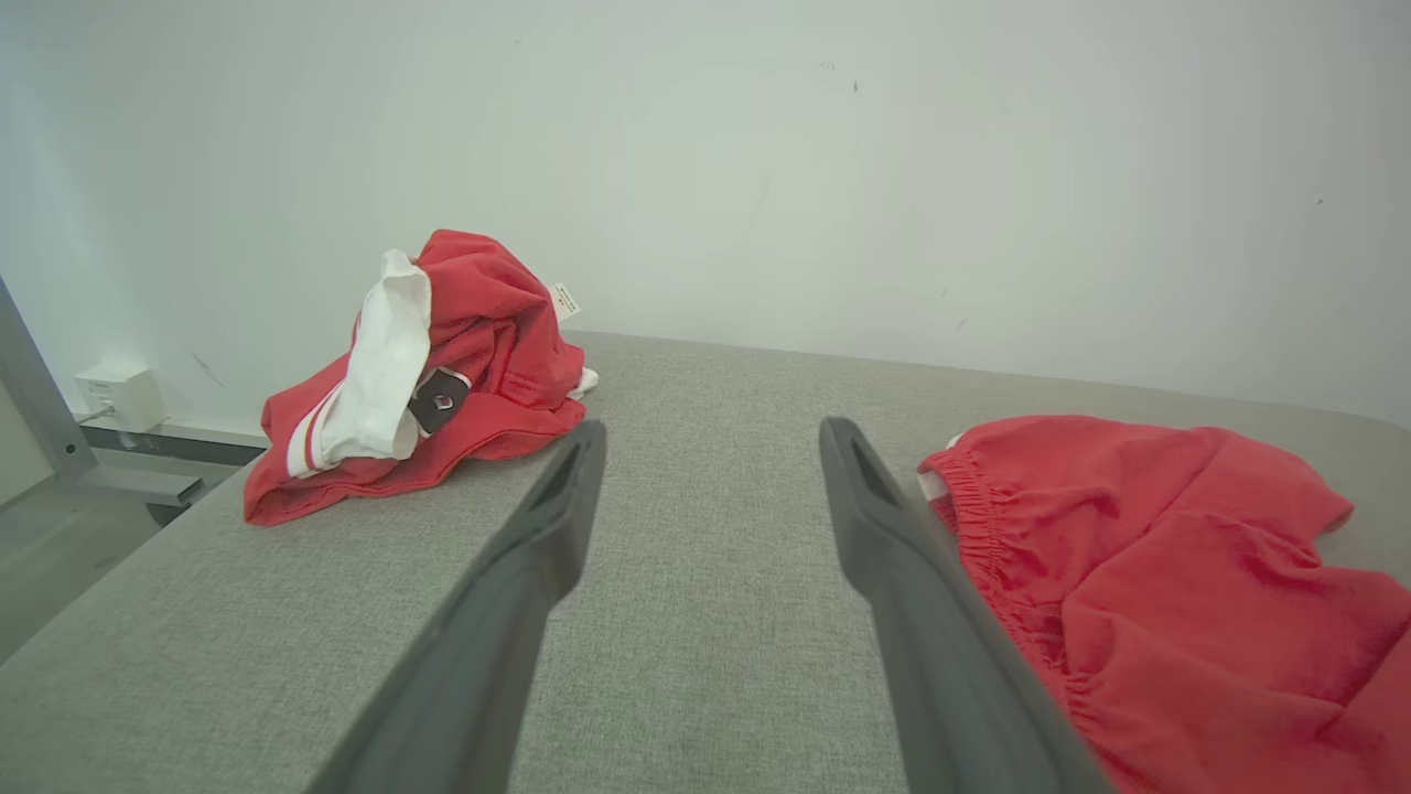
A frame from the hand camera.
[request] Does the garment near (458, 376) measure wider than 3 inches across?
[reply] Yes
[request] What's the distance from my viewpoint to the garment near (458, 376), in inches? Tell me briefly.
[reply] From the lens, the garment near (458, 376) is about 11.6 inches away.
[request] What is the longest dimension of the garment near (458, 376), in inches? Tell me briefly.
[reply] The real-world length of the garment near (458, 376) comes to approximately 6.7 inches.
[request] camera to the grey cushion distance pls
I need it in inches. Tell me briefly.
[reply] Seen from the camera, the grey cushion lies at a depth of 7.9 inches.
